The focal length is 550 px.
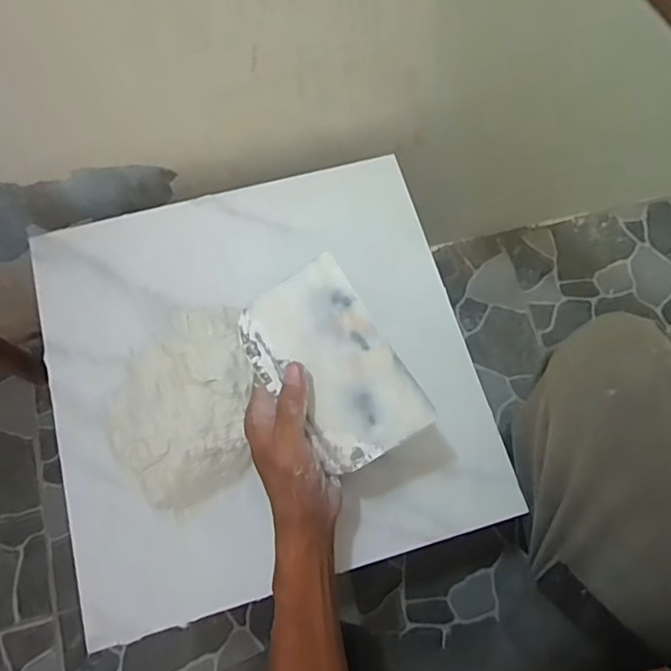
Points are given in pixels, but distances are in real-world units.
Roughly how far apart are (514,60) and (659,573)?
2.742ft

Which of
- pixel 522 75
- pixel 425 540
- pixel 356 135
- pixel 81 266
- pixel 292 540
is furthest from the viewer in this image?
pixel 522 75

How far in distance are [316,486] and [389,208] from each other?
30.4cm

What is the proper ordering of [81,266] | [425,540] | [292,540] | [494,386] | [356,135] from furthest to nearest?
[494,386] → [356,135] → [81,266] → [425,540] → [292,540]

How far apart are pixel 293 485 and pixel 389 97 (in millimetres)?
408

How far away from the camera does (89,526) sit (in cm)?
47.3

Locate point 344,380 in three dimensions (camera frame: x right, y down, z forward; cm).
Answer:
(0.7, 3.2, 39.5)

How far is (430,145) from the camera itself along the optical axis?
3.226 ft

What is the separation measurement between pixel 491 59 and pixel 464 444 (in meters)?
0.72

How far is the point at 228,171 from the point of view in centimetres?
62.3

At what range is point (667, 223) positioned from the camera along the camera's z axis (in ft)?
3.10

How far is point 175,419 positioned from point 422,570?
46.4 centimetres

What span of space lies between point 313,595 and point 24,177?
46.9 cm

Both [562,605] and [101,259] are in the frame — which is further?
[101,259]

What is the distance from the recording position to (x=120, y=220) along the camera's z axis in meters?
0.57

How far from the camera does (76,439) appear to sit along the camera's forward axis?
49.2 cm

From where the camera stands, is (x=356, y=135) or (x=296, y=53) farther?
(x=356, y=135)

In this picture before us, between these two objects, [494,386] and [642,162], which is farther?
[642,162]

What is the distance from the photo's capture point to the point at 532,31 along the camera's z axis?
90.9cm

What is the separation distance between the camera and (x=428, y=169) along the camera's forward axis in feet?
3.26

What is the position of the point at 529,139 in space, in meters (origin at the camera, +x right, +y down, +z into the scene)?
(0.349, -0.352, 0.987)

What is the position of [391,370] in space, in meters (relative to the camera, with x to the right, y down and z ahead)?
(0.040, 0.025, 0.391)

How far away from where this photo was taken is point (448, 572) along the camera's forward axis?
0.76 m
